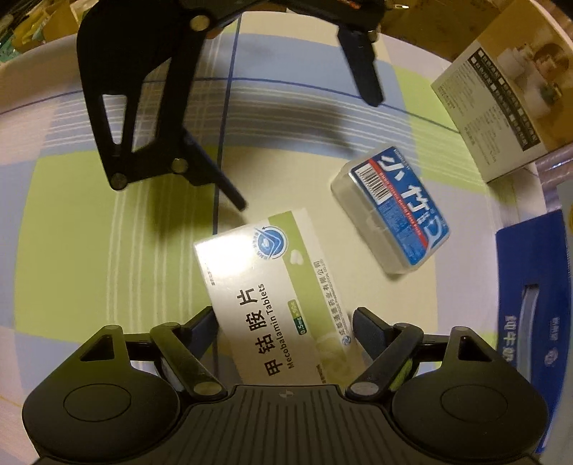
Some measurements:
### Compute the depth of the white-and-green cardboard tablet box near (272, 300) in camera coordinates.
Around 4.7 in.

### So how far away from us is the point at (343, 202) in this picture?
The depth is 6.6 in.

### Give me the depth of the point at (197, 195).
Looks like 6.3 in.

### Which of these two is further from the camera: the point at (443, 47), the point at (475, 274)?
The point at (443, 47) sits farther back.

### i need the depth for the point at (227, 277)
About 4.7 in.

